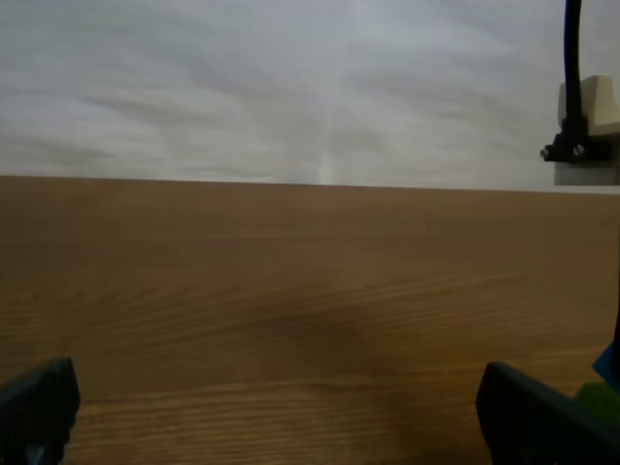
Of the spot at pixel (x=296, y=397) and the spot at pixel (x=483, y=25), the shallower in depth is the spot at pixel (x=296, y=397).
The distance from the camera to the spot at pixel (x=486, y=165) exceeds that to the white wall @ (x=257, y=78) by 7.7 in.
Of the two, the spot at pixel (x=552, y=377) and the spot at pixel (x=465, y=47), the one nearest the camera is the spot at pixel (x=552, y=377).
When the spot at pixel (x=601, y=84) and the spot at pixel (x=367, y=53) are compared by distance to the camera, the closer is the spot at pixel (x=601, y=84).
